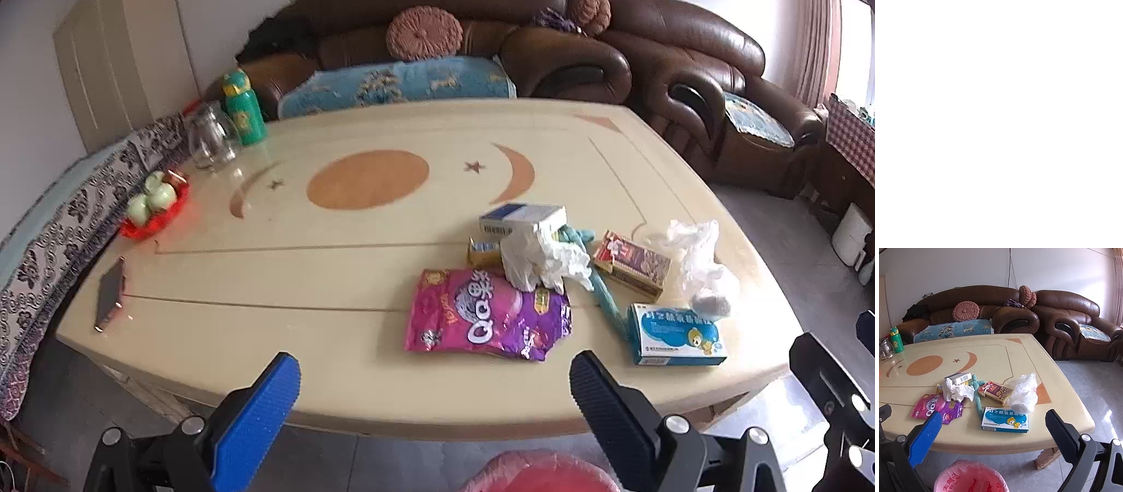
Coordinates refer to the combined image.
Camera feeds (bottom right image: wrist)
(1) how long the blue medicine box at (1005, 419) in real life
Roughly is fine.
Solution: 11 centimeters
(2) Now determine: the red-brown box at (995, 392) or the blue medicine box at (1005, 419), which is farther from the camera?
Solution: the red-brown box
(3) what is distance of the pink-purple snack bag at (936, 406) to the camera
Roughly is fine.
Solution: 33 centimeters
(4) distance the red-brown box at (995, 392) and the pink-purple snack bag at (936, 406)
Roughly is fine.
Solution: 18 centimeters
